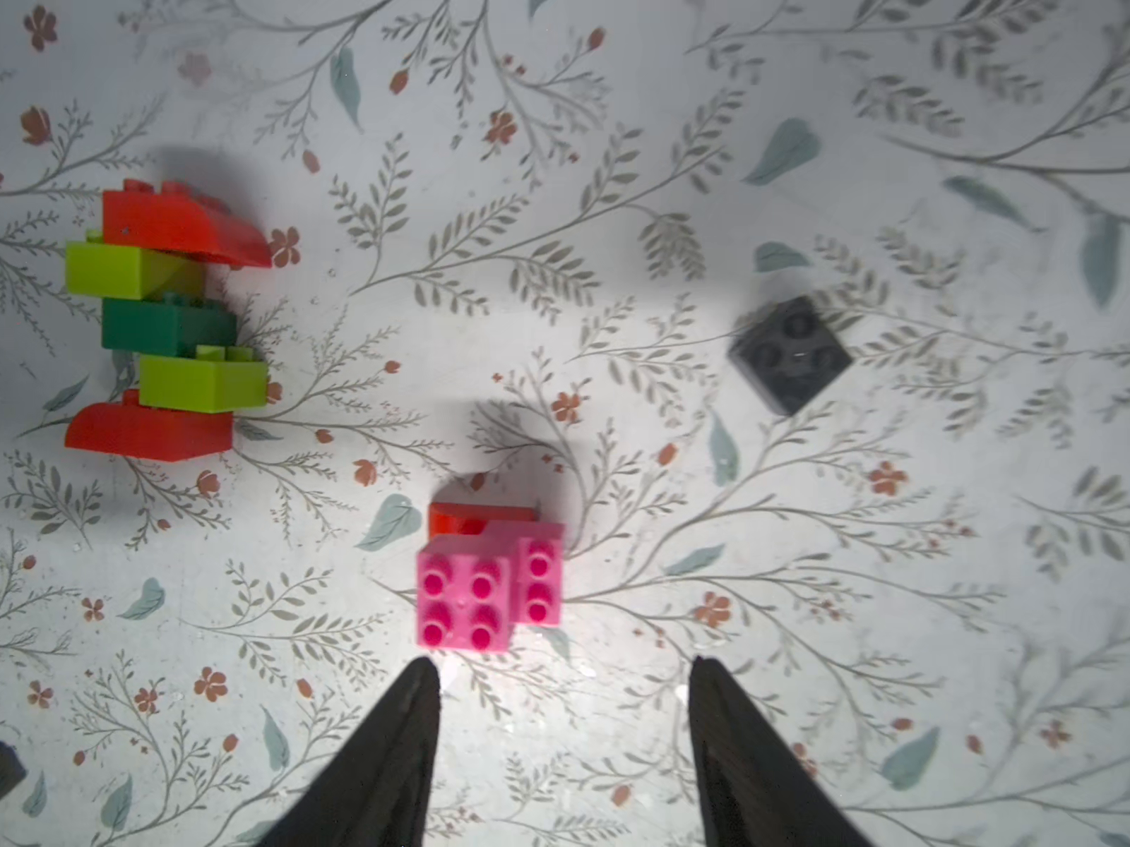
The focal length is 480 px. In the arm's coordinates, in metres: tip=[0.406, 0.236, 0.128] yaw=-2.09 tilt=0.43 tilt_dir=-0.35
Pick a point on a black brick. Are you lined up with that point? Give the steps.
Black brick: pixel (790, 352)
Spot straight below the gripper: (593, 525)
Error right in the image ≈ 0.077 m
Error up in the image ≈ 0.071 m
Image right, in the arm's axes = (cos(yaw), sin(yaw)) = (cos(-2.09), sin(-2.09)) = (-0.496, -0.868)
Image up, in the arm's axes = (-sin(yaw), cos(yaw)) = (0.868, -0.496)
Move = error right × image right + error up × image up = 0.077 × (-0.496, -0.868) + 0.071 × (0.868, -0.496) = (0.023, -0.102) m
Goal = tip + move = (0.406, 0.236) + (0.023, -0.102) = (0.429, 0.134) m
Distance to move = √(0.023² + (-0.102)²) = 0.105 m
Lined up (within 0.02 m)? 0.105 ≥ 0.02, so no
